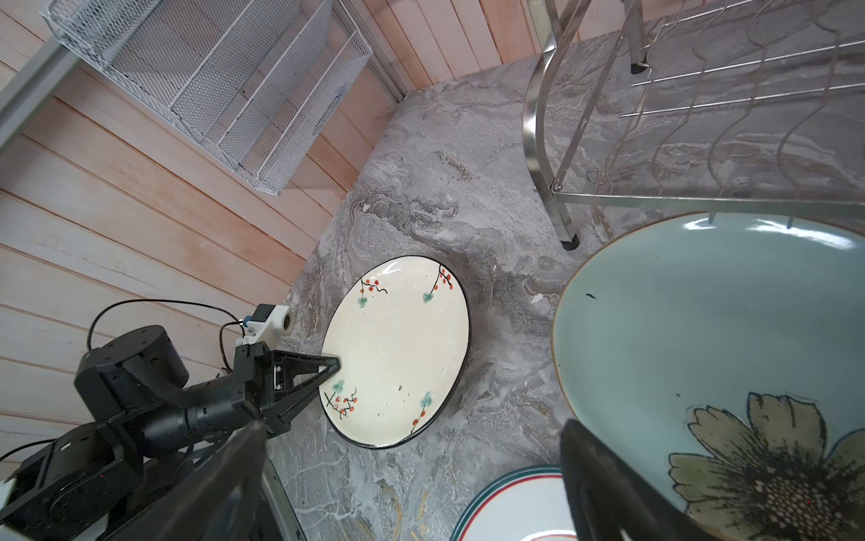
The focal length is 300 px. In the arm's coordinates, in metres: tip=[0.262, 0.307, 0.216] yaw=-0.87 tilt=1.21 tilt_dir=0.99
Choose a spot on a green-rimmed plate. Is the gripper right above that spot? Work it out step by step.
Green-rimmed plate: pixel (518, 510)
Going straight down, the gripper lands at: (577, 484)
Offset right in the image: about -0.046 m
Offset up in the image: about -0.014 m
Image right, in the arm's axes = (cos(yaw), sin(yaw)) = (cos(-0.87), sin(-0.87)) = (0.645, -0.764)
Image up, in the arm's axes = (-sin(yaw), cos(yaw)) = (0.764, 0.645)
Move = offset right * image right + offset up * image up = -0.046 * (0.645, -0.764) + (-0.014) * (0.764, 0.645) = (-0.040, 0.026) m
Target = tip + move = (0.262, 0.307) + (-0.040, 0.026) = (0.222, 0.333) m
Distance to move = sqrt((-0.040)^2 + 0.026^2) = 0.048 m
Lined up (within 0.02 m)? 0.048 >= 0.02, so no
